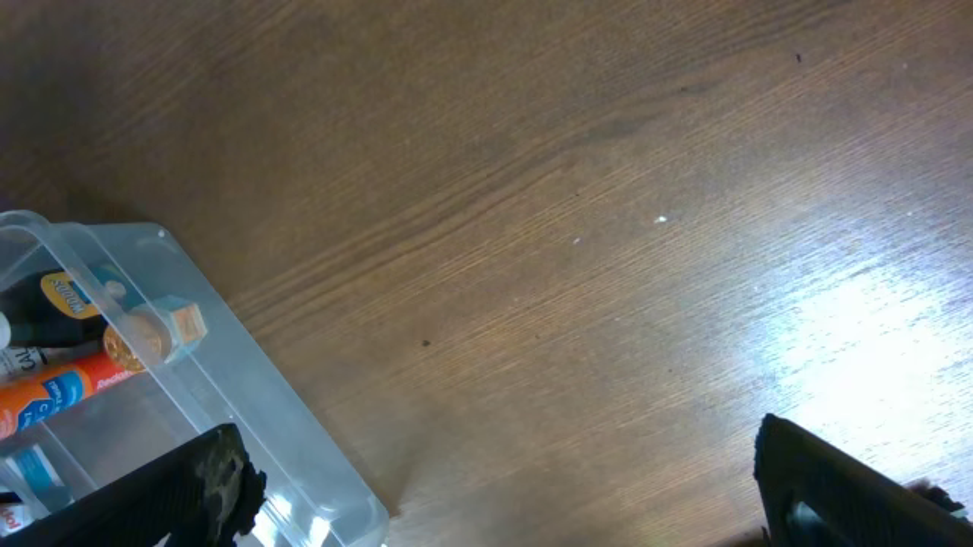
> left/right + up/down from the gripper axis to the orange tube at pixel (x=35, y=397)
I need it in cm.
26cm left / 11cm down
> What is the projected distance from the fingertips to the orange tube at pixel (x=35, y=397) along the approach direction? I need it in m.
roughly 0.15m
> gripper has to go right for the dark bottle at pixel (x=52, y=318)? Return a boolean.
false
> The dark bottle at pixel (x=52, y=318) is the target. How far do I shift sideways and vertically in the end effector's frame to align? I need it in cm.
27cm left / 8cm down
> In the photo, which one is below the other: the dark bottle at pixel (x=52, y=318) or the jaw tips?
the jaw tips
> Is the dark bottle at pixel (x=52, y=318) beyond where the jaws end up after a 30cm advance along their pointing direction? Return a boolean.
false
